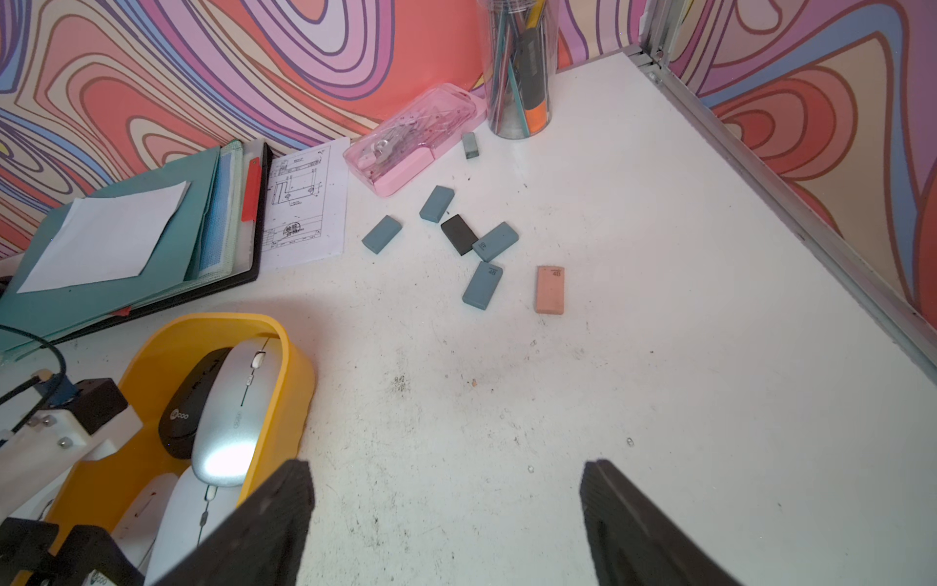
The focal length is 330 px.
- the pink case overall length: 0.199 m
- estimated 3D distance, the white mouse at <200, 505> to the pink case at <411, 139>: 0.430 m
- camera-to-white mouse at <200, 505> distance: 0.249 m
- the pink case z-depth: 0.459 m
